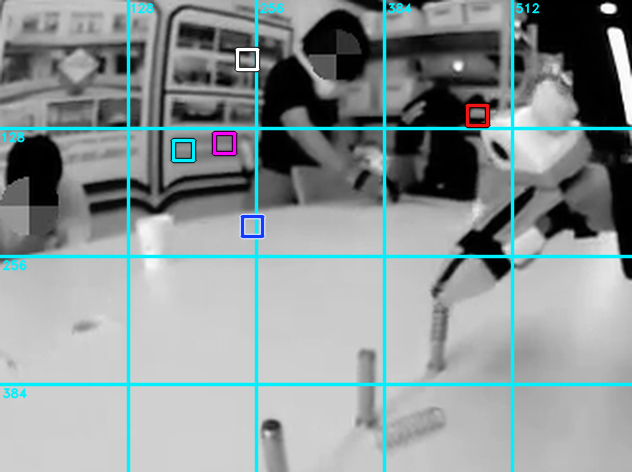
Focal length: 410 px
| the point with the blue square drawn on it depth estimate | 108 centimetres |
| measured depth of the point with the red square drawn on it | 234 centimetres |
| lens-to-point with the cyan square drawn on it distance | 239 centimetres |
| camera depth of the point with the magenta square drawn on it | 259 centimetres |
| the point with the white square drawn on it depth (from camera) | 259 centimetres |
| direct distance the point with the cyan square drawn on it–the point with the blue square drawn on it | 154 centimetres |
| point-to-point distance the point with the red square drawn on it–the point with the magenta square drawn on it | 159 centimetres |
